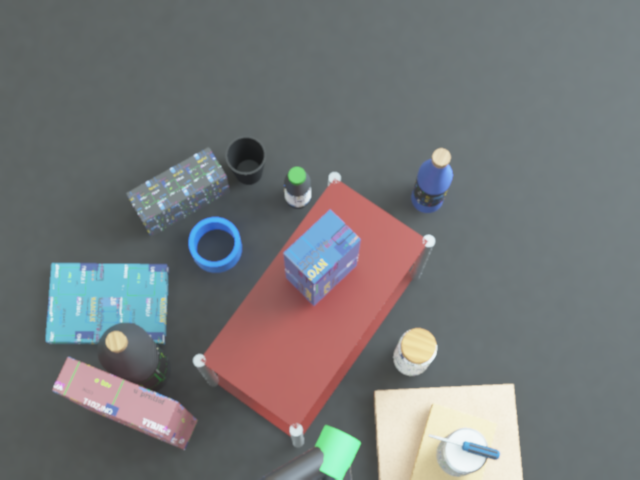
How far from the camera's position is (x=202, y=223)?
6.368ft

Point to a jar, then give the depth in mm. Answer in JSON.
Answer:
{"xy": [414, 351], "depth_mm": 1791}

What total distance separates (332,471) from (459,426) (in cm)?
49.2

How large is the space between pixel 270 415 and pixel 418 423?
0.26 meters

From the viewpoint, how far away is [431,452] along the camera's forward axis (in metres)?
1.82

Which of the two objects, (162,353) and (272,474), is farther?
(162,353)

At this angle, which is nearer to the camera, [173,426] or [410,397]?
[173,426]

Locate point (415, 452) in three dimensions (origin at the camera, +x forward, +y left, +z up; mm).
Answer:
(1850, -167, -371)

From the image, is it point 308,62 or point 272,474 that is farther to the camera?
point 308,62

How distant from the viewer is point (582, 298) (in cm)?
195.8

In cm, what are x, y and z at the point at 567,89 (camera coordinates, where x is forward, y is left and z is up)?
(206.7, -48.3, 29.4)

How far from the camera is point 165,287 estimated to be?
1.94 meters

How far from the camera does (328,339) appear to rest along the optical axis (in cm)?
168.4

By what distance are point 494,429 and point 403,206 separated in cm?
45.1

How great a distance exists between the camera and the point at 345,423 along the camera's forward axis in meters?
1.90

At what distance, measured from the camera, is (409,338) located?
5.895ft

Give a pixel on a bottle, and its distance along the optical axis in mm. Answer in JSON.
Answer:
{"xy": [297, 188], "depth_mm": 1899}

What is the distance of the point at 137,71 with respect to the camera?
2.07m

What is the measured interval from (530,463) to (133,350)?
0.74 m
